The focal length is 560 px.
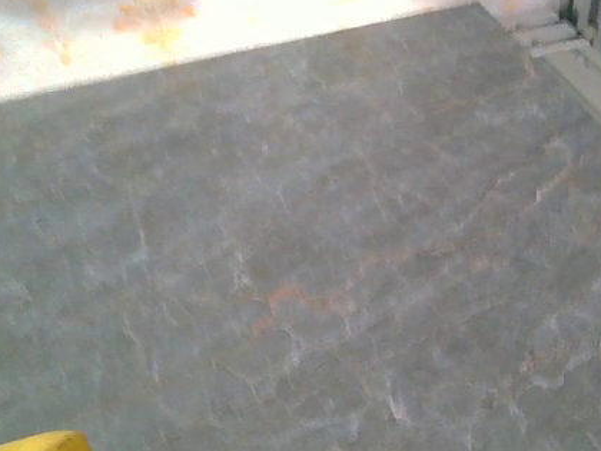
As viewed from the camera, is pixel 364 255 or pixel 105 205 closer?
pixel 364 255

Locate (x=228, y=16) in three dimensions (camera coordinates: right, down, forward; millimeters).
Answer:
(-54, -160, 441)

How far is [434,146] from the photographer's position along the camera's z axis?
327 mm

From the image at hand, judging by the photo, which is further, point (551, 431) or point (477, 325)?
point (477, 325)

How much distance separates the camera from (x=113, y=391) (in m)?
0.246

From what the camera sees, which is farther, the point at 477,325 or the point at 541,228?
the point at 541,228

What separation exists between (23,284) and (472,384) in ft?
0.757

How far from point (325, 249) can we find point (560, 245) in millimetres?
115

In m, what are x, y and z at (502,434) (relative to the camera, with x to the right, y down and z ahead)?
(0.075, 0.078, 0.198)

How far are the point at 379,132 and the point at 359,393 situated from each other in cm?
17.8

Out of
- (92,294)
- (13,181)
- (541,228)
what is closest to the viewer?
(541,228)

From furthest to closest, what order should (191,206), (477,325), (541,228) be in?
(191,206)
(541,228)
(477,325)

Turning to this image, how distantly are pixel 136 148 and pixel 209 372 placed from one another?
7.44 inches

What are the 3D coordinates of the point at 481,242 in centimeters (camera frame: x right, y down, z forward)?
(8.9, 0.8, 26.7)

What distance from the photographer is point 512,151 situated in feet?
1.025

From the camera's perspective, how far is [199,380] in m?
0.241

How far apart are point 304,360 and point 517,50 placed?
283 millimetres

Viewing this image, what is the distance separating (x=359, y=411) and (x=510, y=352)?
67mm

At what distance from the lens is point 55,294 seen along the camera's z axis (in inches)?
11.62

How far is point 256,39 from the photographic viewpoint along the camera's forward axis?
456 millimetres

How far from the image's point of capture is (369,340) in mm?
240

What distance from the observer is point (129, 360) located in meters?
0.256

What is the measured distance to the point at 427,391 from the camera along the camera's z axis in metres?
0.217
